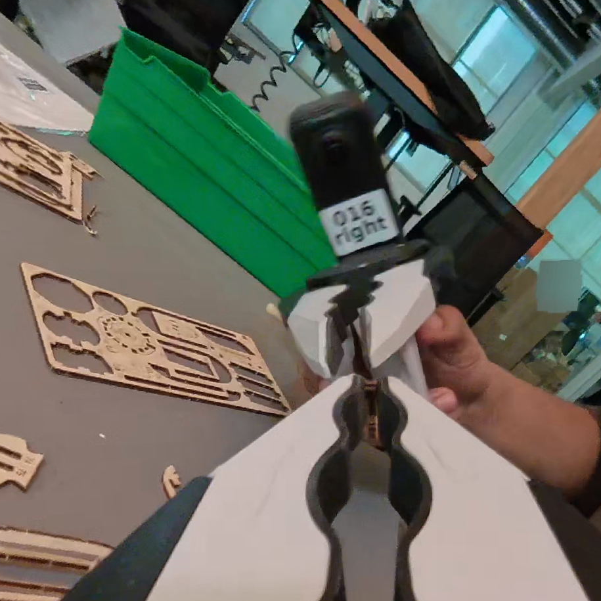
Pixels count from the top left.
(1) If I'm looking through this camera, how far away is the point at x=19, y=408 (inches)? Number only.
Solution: 9.6
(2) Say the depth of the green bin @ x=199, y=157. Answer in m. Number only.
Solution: 0.560
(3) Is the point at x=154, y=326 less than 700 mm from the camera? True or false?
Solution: true
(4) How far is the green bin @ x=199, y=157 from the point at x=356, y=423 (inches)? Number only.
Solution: 18.8
